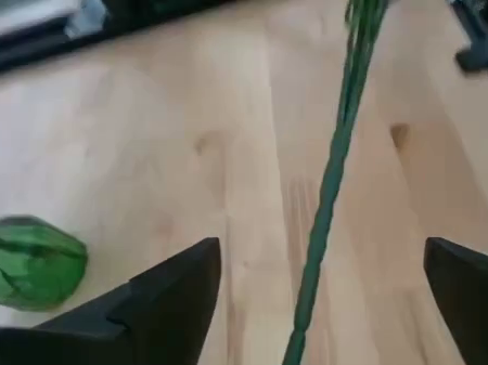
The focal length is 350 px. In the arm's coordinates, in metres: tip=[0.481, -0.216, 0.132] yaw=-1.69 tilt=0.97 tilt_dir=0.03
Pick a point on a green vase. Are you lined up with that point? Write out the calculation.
Green vase: at (24, 275)
Where the gripper would land if lowered straight down: (351, 346)
Offset right in the image ≈ -0.225 m
Offset up in the image ≈ 0.049 m
Image right, in the arm's axes = (cos(yaw), sin(yaw)) = (cos(-1.69), sin(-1.69)) = (-0.119, -0.993)
Image up, in the arm's axes = (-sin(yaw), cos(yaw)) = (0.993, -0.119)
Move = offset right × image right + offset up × image up = -0.225 × (-0.119, -0.993) + 0.049 × (0.993, -0.119) = (0.075, 0.218) m
Goal = tip + move = (0.481, -0.216) + (0.075, 0.218) = (0.556, 0.002) m
Distance to move = √(0.075² + 0.218²) = 0.231 m
Lined up (within 0.02 m)? 0.231 ≥ 0.02, so no
